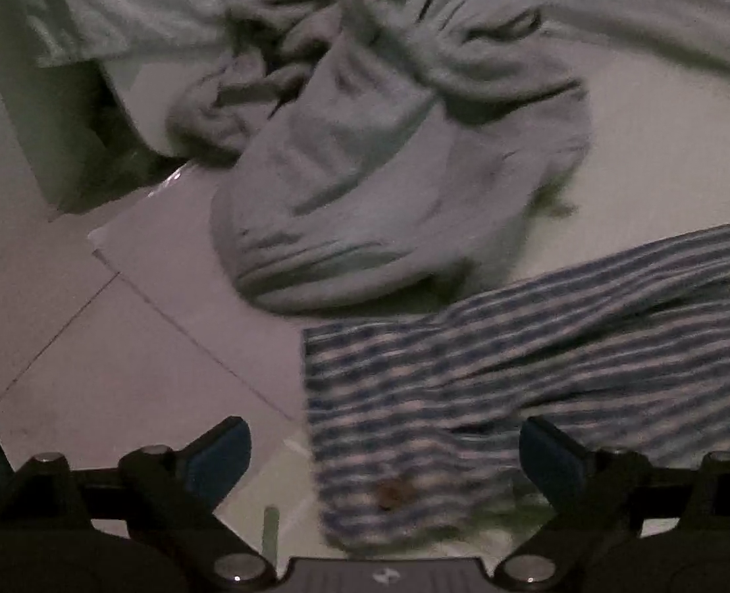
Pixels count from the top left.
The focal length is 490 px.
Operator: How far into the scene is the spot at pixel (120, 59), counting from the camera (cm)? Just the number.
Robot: 29.3
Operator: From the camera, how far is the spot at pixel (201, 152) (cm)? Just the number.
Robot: 35.8
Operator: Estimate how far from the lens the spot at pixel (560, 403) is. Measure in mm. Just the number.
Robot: 191
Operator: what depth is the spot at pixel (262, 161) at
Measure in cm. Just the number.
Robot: 28.5
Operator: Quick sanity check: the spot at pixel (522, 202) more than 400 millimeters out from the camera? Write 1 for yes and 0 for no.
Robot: 0
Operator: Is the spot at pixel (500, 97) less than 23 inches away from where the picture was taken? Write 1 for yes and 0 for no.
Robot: 1
